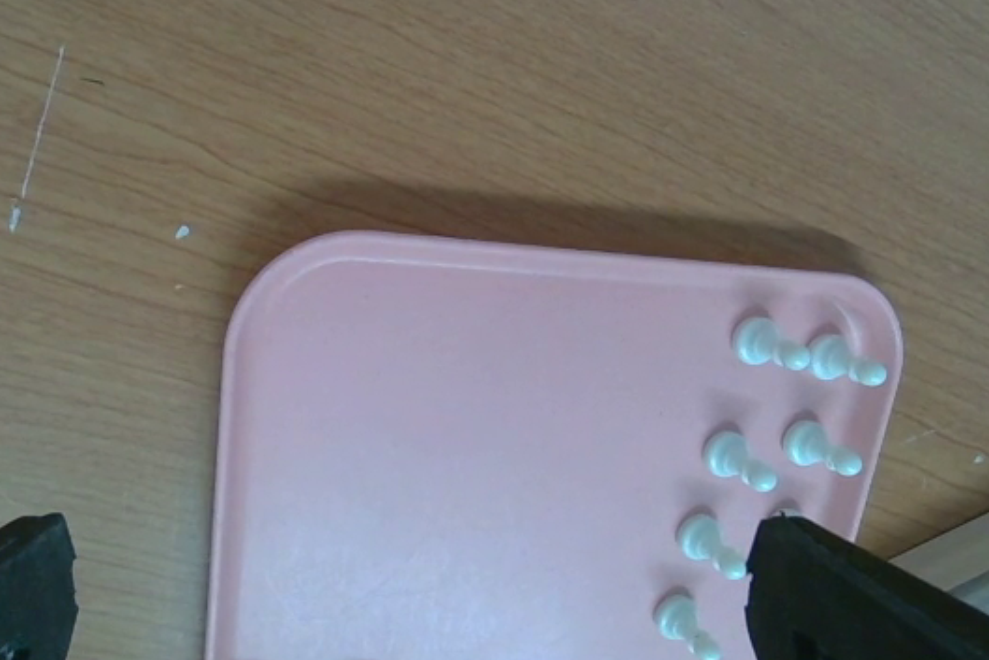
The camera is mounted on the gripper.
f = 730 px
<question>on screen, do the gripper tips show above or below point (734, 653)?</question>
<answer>The gripper tips appear above point (734, 653) in the shot.</answer>
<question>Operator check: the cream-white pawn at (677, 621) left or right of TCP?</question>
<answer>Right, judging by the image.</answer>
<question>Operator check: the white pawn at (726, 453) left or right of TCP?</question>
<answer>Right, judging by the image.</answer>
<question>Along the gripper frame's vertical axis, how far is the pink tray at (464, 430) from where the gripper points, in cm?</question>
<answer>Go 5.9 centimetres down.</answer>
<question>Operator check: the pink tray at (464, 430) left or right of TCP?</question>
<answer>Right, judging by the image.</answer>
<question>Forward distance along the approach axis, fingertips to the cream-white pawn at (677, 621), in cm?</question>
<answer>I'd say 11.0 centimetres.</answer>
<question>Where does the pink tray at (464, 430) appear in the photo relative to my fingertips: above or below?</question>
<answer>The pink tray at (464, 430) appears above the fingertips in the photo.</answer>
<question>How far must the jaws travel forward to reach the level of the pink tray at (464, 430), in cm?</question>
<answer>11.3 centimetres.</answer>
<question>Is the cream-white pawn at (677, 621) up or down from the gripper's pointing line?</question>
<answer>Go down.</answer>
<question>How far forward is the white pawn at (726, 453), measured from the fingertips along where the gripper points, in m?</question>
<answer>Around 0.125 metres forward.</answer>
